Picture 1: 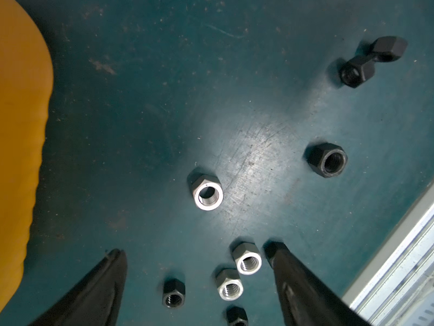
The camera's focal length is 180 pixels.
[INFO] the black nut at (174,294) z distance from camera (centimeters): 16.7
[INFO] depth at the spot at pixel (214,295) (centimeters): 19.1
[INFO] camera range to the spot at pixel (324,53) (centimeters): 14.0
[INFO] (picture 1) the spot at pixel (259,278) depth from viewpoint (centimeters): 19.5
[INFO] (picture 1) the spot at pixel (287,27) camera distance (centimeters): 13.0
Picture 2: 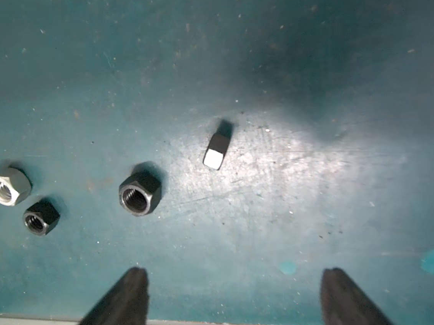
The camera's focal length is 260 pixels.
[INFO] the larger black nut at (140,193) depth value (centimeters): 17.7
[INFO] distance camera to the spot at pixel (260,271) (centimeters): 18.5
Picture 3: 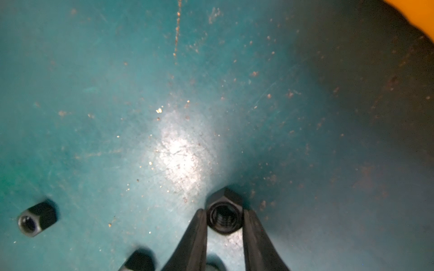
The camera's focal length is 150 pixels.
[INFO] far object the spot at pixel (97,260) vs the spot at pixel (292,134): spot at pixel (97,260)
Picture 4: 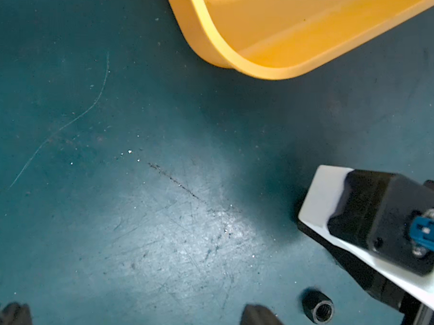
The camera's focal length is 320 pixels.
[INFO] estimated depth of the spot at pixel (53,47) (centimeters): 19.0
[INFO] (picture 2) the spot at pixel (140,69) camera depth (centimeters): 14.8
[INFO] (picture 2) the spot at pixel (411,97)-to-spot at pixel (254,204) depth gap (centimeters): 4.6
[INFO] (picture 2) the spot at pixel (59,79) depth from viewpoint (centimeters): 16.4
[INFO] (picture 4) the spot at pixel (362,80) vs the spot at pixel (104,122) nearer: spot at pixel (104,122)
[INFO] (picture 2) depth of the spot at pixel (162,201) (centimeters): 18.2
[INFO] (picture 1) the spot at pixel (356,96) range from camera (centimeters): 15.6
